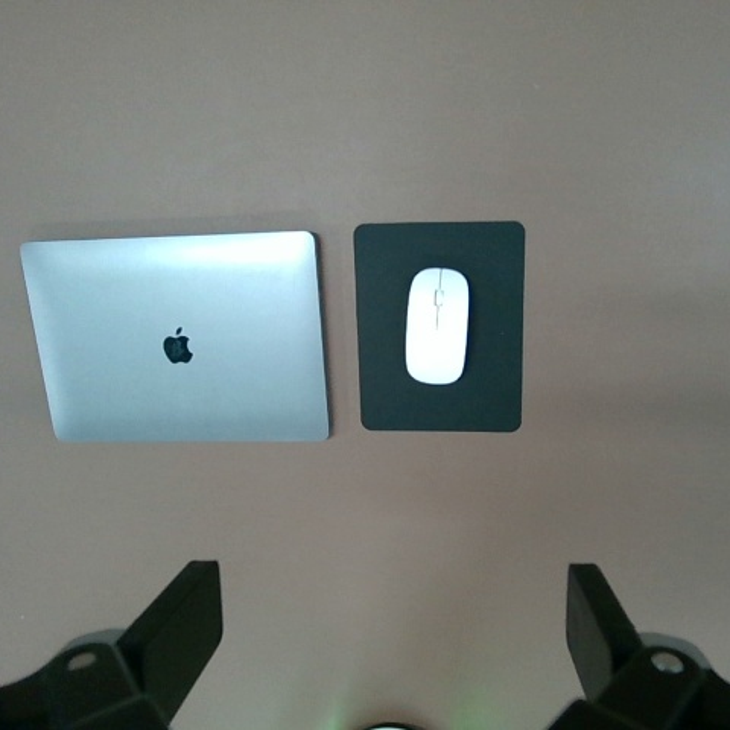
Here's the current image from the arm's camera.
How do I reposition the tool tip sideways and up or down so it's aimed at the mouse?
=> right: 2 cm, then up: 8 cm
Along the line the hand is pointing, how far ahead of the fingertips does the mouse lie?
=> 41 cm
